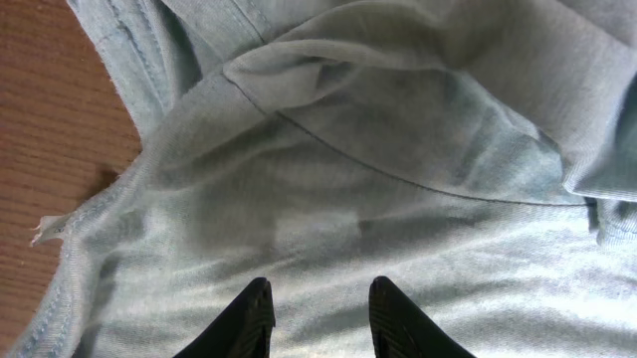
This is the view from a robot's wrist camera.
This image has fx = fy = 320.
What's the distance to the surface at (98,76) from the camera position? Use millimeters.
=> 104 millimeters.
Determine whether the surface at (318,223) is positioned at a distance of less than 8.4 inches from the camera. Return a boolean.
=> True
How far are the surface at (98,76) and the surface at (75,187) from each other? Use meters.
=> 0.039 meters.
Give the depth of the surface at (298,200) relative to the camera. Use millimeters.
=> 120 millimeters.
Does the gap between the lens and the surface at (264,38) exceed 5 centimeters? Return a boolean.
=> True
